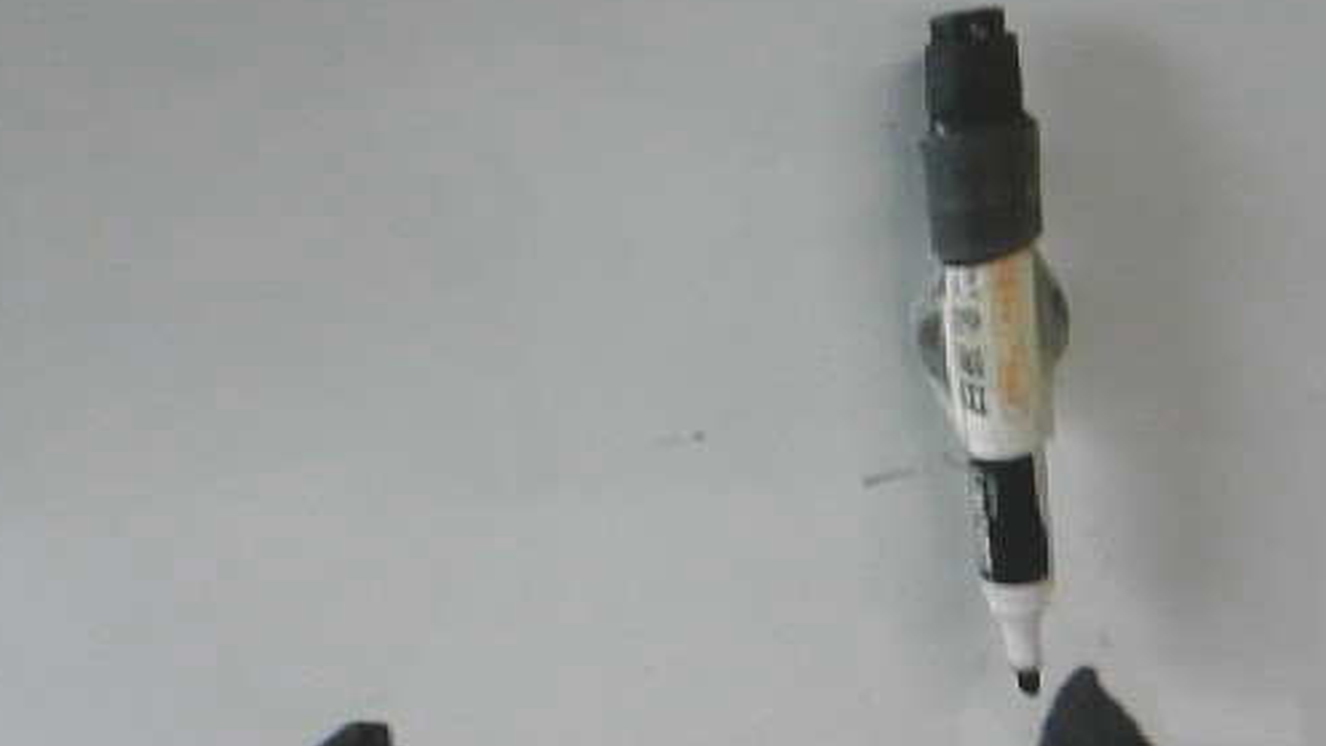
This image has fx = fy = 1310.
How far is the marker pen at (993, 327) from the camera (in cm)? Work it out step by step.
Actual size ≈ 11.4 cm
Edges: (993, 9), (993, 613)
Size in pixels = 613 - 9 = 604 px
Distance = focal length × actual size / size in pixels = 1310 × 11.4 / 604 = 24.7 cm
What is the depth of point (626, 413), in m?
0.28
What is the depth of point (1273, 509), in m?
0.28
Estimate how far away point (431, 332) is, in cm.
27.2
